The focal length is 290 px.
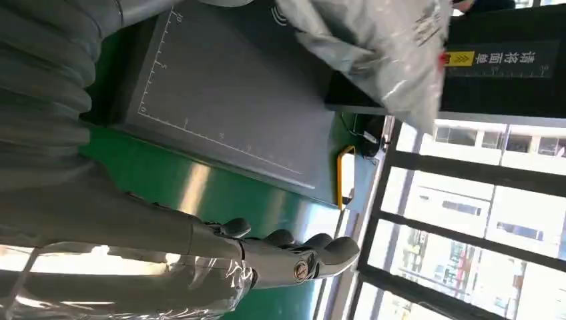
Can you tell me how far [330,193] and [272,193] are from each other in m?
0.187

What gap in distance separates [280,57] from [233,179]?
0.562 ft

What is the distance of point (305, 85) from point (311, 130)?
2.93 inches

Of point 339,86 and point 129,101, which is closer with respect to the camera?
point 129,101

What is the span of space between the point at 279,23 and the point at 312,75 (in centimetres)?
10.8

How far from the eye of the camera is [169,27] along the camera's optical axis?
0.244 meters

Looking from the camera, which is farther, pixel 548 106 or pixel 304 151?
pixel 304 151

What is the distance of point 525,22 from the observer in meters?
0.362

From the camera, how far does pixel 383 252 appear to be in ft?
7.937

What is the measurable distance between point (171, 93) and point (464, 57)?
38.1 cm

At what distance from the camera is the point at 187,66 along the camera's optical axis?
0.869 ft

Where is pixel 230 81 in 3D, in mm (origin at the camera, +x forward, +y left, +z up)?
(312, 57, 87)

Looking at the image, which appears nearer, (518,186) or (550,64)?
(550,64)

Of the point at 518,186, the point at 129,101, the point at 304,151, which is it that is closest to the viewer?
the point at 129,101

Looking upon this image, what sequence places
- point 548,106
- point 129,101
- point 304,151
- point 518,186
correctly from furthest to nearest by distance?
point 518,186 → point 304,151 → point 548,106 → point 129,101

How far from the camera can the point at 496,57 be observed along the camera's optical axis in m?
0.371

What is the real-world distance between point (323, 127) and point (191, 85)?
0.280 metres

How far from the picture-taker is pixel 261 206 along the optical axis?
0.447 m

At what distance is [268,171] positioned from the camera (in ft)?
1.296

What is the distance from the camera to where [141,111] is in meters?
0.239

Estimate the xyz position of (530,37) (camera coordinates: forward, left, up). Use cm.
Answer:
(35.5, -30.6, 15.5)

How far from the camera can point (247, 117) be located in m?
0.345

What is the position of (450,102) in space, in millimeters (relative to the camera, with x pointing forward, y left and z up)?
(388, -226, 81)
